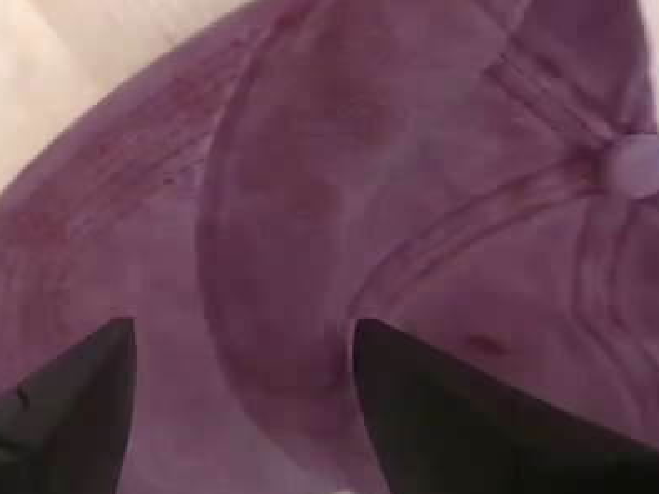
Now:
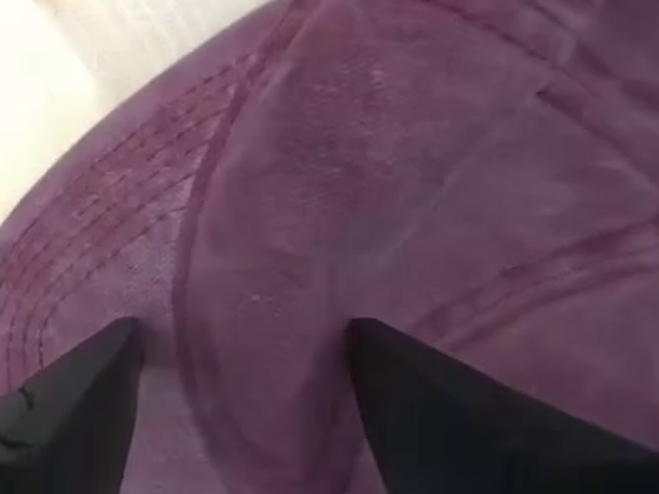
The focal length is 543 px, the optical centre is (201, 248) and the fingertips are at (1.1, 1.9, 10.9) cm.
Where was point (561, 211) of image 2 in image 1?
[490, 160]
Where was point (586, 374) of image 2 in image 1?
[509, 294]
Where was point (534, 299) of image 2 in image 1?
[471, 235]
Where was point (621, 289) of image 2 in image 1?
[533, 223]
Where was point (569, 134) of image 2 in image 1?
[495, 96]
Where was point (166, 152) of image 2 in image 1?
[183, 114]
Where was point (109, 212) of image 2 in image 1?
[128, 169]
